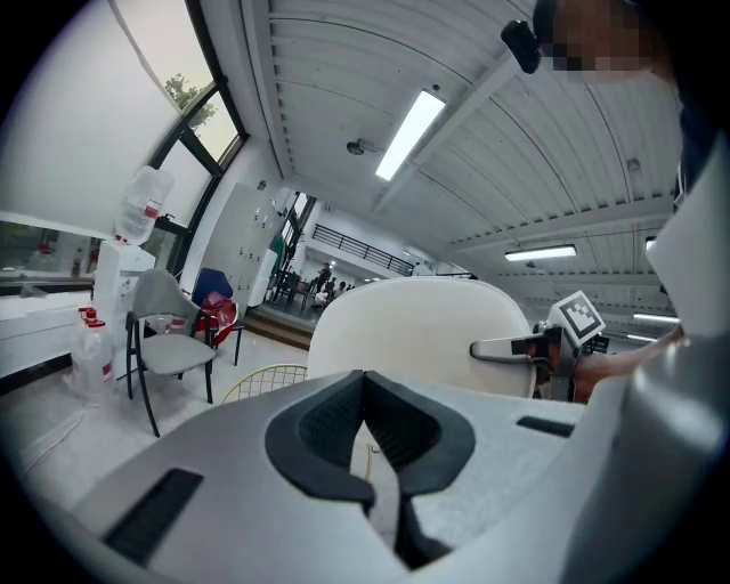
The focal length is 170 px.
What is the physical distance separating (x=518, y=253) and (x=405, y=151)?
2.51 meters

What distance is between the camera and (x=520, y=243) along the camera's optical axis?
7.333 ft

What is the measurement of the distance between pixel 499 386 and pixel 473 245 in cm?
374.5

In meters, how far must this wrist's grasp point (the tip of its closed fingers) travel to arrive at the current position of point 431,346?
0.16

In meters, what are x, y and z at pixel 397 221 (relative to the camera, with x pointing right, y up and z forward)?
(0.735, 1.473, 3.531)

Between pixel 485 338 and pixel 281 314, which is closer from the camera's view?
pixel 485 338

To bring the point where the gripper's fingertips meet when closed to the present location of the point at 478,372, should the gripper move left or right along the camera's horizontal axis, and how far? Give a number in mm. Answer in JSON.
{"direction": "right", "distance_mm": 152}

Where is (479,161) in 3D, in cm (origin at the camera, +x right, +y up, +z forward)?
(132.2, 146.7, 146.8)

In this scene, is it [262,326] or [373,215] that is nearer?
[262,326]

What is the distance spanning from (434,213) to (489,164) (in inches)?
57.94

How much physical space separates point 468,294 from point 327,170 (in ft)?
10.64

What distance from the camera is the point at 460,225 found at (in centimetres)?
290.6

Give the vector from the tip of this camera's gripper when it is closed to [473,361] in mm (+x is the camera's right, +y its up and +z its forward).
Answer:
(148, -47, 99)

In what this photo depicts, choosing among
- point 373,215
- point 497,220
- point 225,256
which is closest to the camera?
point 225,256

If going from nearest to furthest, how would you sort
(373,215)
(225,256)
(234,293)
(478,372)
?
(478,372)
(225,256)
(234,293)
(373,215)

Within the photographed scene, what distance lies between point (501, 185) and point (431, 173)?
3.025ft

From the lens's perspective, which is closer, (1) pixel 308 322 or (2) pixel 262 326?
(2) pixel 262 326

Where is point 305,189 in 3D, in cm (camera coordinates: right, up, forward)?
(-114.5, 197.9, 302.8)

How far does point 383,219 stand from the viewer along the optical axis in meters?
3.47

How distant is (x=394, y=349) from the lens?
0.26 metres

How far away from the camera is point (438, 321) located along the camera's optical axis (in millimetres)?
251

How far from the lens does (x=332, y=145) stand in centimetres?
198.5

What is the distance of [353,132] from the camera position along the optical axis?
5.512ft

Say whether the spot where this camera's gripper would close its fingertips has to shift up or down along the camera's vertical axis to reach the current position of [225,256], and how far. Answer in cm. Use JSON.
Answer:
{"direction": "up", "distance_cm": 44.8}

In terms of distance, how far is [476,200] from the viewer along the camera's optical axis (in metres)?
2.10

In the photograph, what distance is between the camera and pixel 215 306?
1.27 m

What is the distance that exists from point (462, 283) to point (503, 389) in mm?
173
